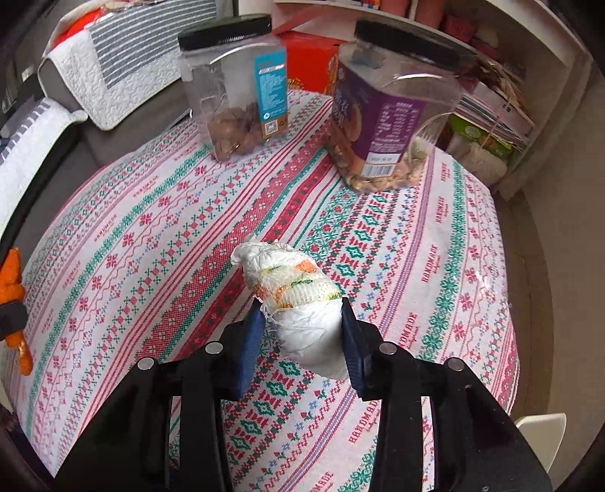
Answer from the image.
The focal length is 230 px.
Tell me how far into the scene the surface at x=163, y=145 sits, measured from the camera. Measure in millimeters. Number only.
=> 277
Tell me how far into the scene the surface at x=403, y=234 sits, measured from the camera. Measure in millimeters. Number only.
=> 206
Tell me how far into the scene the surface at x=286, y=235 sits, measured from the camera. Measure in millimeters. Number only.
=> 205
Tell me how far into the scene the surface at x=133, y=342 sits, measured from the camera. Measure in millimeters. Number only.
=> 144
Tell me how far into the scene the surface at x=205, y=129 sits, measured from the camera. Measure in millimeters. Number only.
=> 228
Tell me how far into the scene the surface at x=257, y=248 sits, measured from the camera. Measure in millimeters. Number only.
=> 116
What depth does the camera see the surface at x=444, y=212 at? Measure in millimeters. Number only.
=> 220
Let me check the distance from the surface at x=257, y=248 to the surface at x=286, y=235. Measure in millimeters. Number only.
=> 90
